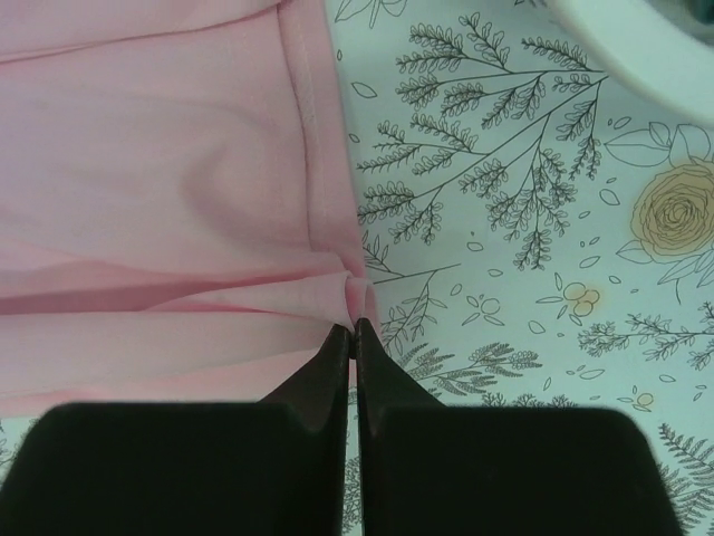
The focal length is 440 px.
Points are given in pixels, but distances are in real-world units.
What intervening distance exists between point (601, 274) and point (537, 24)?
0.103m

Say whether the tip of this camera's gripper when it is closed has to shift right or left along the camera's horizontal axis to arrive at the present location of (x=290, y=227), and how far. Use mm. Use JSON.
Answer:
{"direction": "left", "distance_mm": 26}

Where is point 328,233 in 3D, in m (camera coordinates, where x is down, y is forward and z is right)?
(-0.016, 0.178, -0.012)

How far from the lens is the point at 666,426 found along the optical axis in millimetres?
216

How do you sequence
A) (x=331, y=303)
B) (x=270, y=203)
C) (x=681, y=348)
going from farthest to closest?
(x=681, y=348) > (x=270, y=203) > (x=331, y=303)

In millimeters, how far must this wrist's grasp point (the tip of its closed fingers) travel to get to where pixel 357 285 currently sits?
17

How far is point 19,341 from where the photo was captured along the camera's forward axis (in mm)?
166

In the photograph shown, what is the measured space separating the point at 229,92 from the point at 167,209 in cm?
5.2

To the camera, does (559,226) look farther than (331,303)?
Yes

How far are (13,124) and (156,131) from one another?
0.179 feet

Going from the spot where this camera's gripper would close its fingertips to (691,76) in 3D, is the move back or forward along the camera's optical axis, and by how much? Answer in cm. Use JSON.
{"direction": "back", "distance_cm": 7.0}

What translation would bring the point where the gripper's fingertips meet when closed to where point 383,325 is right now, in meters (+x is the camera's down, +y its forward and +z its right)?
(0.004, 0.048, 0.013)

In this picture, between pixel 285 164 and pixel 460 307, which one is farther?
pixel 460 307

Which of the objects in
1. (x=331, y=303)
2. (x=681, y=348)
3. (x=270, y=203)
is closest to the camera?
(x=331, y=303)

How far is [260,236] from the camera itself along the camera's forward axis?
178 mm

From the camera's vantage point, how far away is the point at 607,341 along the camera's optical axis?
0.199 metres

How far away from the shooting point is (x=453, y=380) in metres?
0.208

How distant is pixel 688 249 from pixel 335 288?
0.151 metres

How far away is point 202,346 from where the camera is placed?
0.532 feet

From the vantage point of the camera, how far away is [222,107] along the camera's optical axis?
163 mm

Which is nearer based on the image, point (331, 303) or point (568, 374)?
point (331, 303)

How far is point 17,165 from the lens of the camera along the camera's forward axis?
0.555 feet

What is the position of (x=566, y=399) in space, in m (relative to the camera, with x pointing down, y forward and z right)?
(0.061, 0.210, 0.101)

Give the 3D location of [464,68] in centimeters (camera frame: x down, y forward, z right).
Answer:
(-7.4, 15.9, 3.9)

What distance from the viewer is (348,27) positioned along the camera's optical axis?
155 millimetres

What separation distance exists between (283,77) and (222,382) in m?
0.129

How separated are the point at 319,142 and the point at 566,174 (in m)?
0.098
